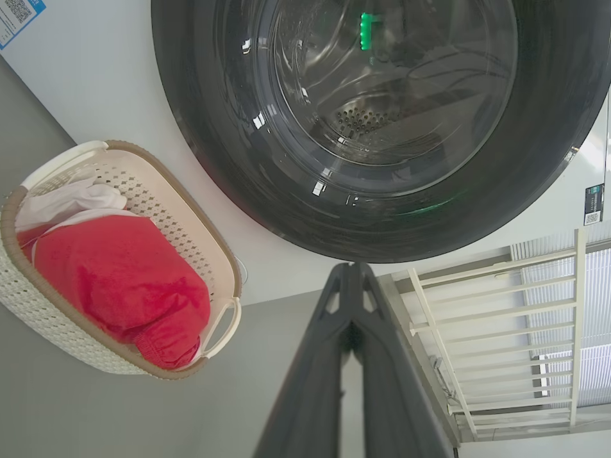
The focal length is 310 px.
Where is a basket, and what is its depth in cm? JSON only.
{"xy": [129, 168], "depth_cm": 44.8}
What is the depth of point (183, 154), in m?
0.45
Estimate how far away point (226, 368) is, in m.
0.67
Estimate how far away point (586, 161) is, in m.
0.42
